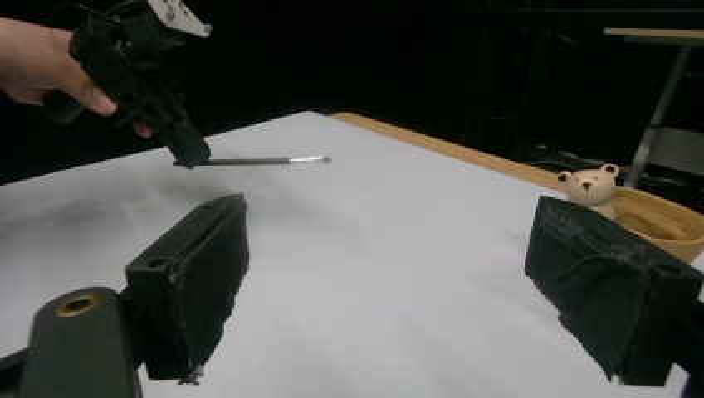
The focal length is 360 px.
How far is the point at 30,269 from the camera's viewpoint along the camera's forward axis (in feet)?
1.04

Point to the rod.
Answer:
(259, 161)

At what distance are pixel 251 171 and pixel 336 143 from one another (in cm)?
14.9

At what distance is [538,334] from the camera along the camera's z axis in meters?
0.25

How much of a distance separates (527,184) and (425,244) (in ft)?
0.62

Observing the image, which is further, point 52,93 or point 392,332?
point 52,93

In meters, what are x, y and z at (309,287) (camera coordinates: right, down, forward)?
(-0.034, 0.072, 0.292)

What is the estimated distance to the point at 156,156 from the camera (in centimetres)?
54.0

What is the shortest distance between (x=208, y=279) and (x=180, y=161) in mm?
291

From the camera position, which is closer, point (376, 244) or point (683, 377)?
point (683, 377)

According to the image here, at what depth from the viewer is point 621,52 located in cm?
170.8

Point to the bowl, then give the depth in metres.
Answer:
(656, 224), 0.258 metres

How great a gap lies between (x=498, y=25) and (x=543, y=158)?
0.93 metres

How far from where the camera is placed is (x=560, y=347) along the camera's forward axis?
23.8 cm

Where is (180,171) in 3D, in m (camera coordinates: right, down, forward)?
(-0.234, -0.037, 0.491)

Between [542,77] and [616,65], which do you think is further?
[616,65]

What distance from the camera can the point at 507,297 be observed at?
27.9cm

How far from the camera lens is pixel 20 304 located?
28.0cm

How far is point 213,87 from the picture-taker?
44.03 inches
